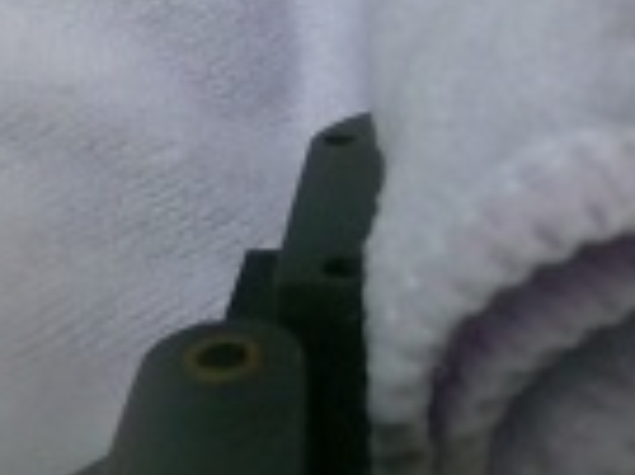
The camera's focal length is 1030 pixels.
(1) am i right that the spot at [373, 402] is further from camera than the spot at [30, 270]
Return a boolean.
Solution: False
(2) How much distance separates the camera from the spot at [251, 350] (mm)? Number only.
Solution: 74
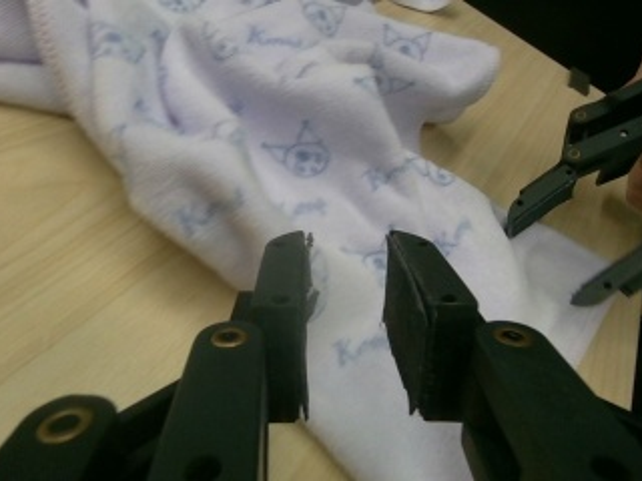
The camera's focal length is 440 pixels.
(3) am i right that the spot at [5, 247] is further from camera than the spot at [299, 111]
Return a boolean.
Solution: False
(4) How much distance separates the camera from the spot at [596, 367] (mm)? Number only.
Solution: 212
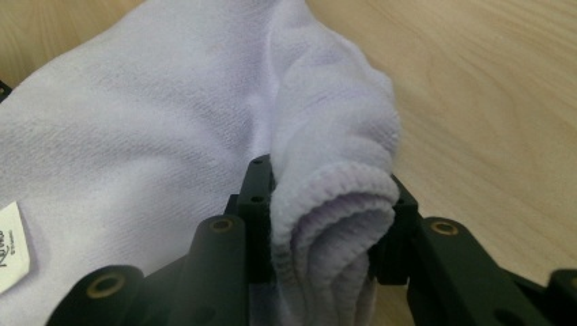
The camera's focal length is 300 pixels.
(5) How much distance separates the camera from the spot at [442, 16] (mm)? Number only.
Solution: 146
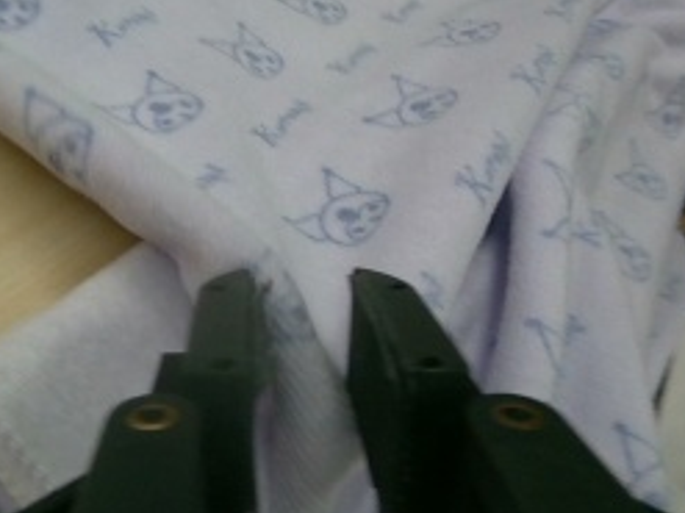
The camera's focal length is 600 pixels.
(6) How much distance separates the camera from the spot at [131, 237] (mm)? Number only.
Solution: 151
